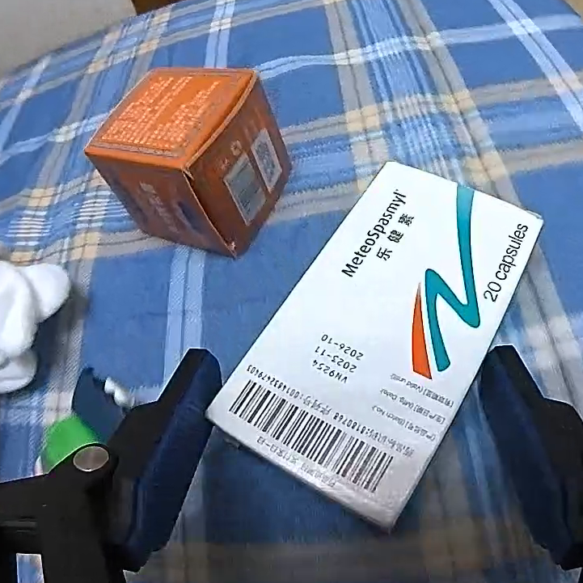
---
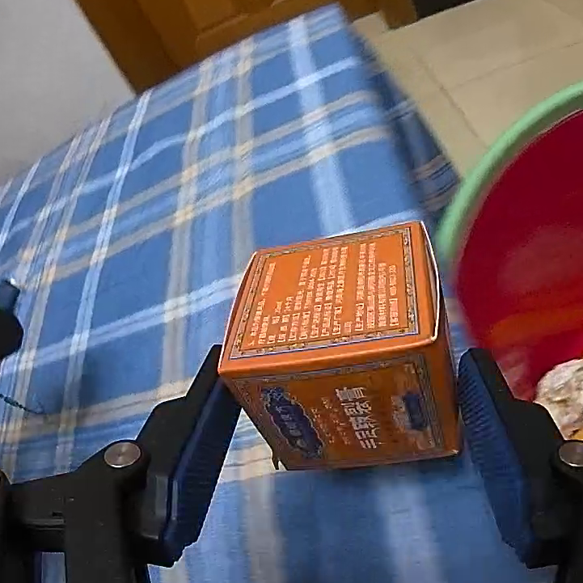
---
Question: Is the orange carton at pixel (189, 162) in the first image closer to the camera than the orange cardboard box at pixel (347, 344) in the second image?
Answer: Nope

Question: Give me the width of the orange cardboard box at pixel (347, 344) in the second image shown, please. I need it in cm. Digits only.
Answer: 4.7

